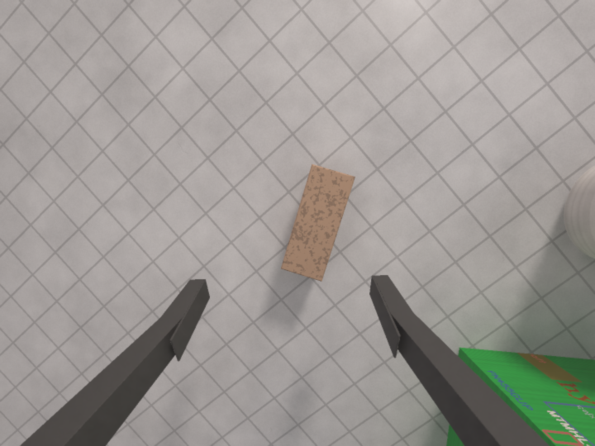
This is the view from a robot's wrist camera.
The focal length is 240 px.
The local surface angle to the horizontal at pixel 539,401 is 90 deg.
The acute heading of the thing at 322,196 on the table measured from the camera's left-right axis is 73 deg.
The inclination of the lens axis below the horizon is 83 deg.
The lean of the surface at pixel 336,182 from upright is 90 deg.
